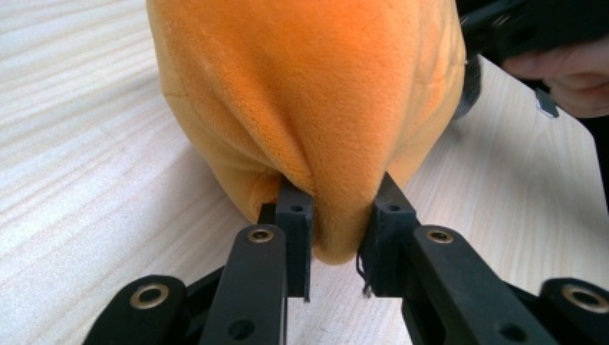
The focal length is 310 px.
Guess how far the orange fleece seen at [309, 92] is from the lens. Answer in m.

0.072 m

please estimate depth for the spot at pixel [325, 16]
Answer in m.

0.078 m

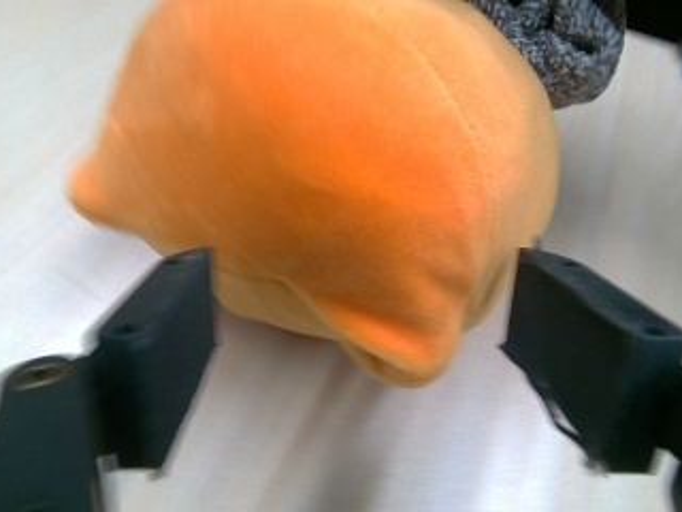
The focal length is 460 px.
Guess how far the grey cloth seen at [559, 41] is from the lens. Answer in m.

0.150 m

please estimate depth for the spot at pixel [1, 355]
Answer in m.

0.142 m

